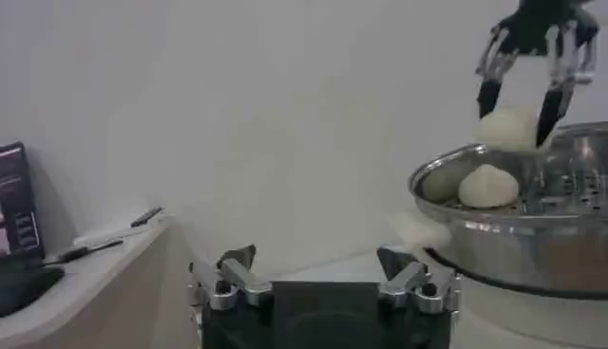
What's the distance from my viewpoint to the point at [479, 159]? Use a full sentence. The point at [479, 159] is at a depth of 48 cm.
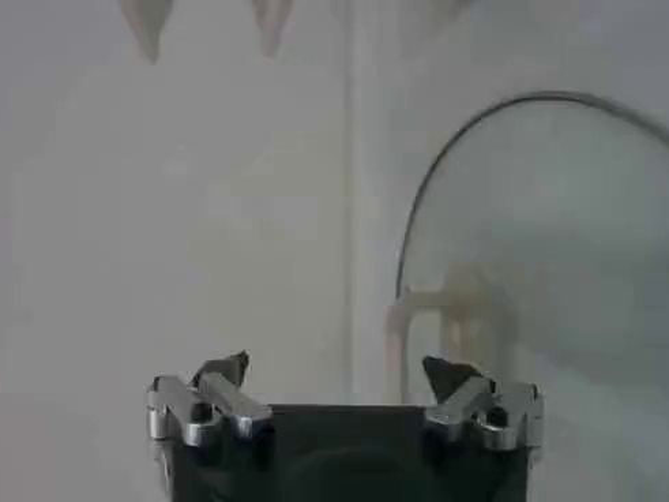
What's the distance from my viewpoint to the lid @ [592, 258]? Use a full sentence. The lid @ [592, 258] is at a depth of 20 cm.
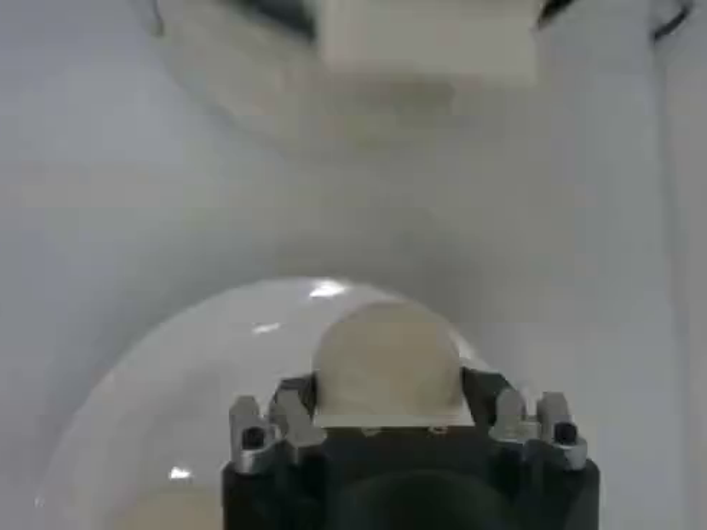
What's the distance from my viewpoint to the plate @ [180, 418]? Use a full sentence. The plate @ [180, 418] is at a depth of 30 cm.
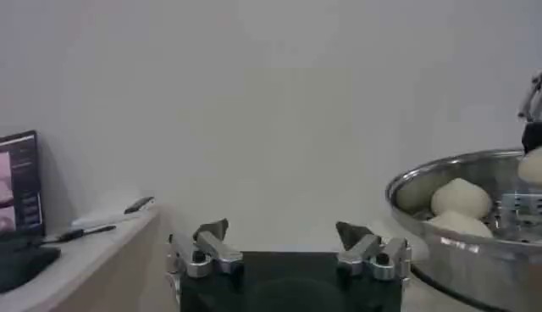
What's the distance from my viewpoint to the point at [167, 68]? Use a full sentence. The point at [167, 68] is at a depth of 63 cm.
